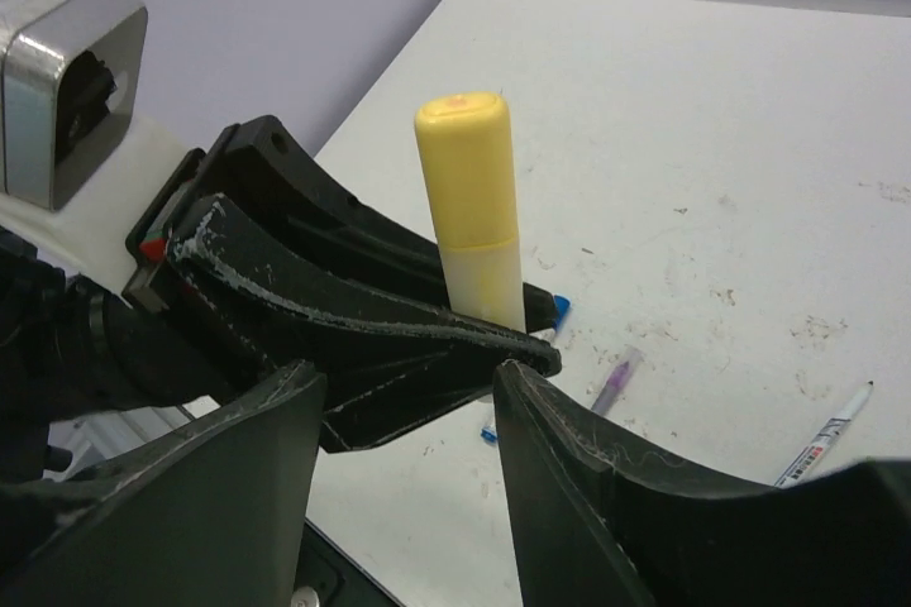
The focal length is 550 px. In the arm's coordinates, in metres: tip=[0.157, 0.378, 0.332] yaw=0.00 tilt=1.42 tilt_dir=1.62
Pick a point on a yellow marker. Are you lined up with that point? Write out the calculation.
Yellow marker: pixel (462, 123)
Spot straight below the gripper: (566, 535)
Offset right in the image ~ 0.030 m, after correcting for the viewing angle (in raw pixels, the point is left of the landing spot)
Offset up in the image ~ 0.042 m
Image right, in the arm's axes = (cos(yaw), sin(yaw)) = (cos(0.00), sin(0.00)) = (1.000, 0.000)
Image up, in the arm's axes = (-sin(yaw), cos(yaw)) = (0.000, 1.000)
Move = offset right * image right + offset up * image up = 0.030 * (1.000, 0.000) + 0.042 * (0.000, 1.000) = (0.030, 0.042) m
Target = tip + move = (0.157, 0.378) + (0.030, 0.042) = (0.187, 0.420) m
Distance to move = sqrt(0.030**2 + 0.042**2) = 0.052 m
Lined up (within 0.02 m)? 0.052 >= 0.02, so no
